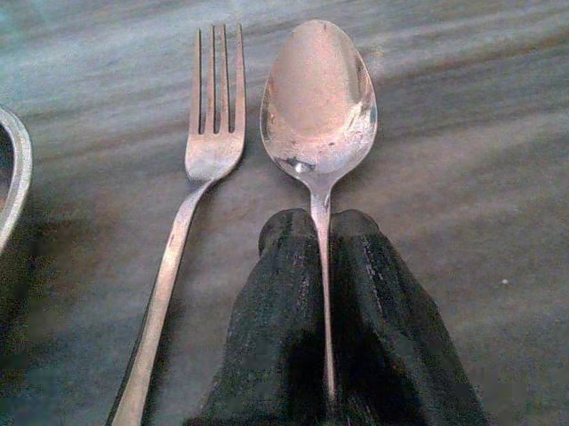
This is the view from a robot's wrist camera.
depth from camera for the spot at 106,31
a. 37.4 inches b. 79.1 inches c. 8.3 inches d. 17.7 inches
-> c
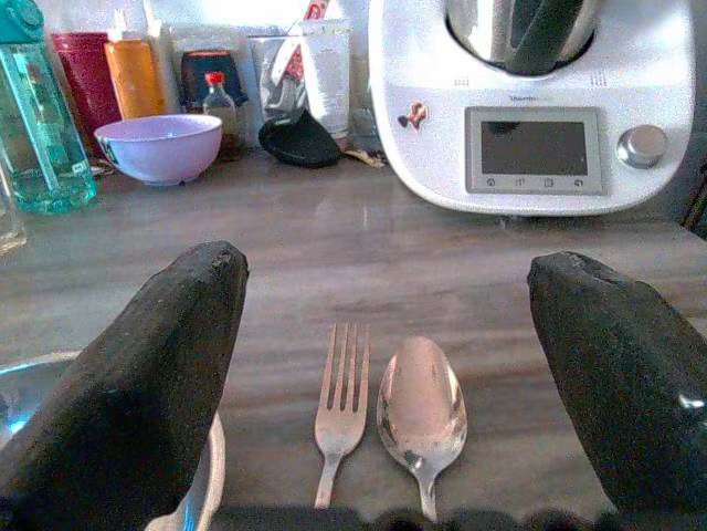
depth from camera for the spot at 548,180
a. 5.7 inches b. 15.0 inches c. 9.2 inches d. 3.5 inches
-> b
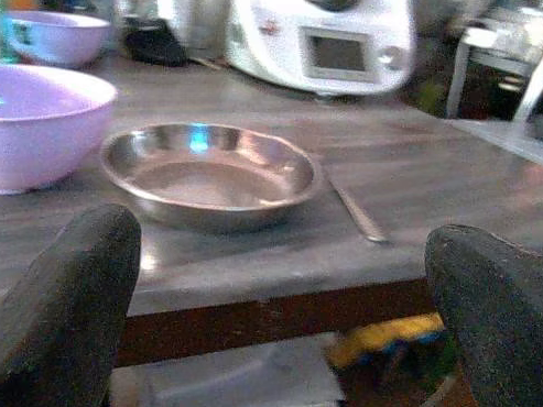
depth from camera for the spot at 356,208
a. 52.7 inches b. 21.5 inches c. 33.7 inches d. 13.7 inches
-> d
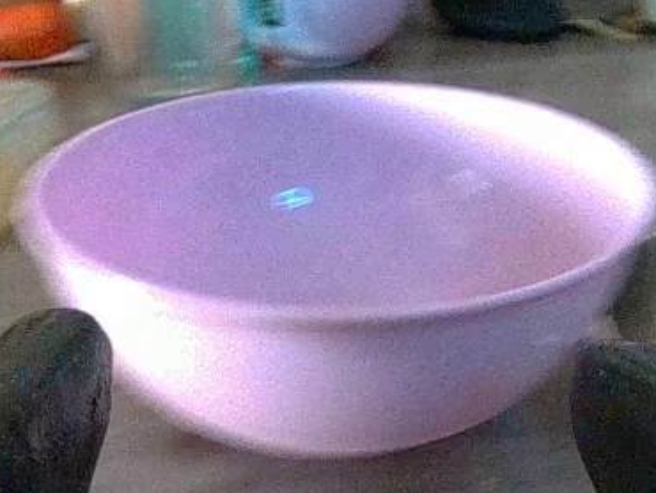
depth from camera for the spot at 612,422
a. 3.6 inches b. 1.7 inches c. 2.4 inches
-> a
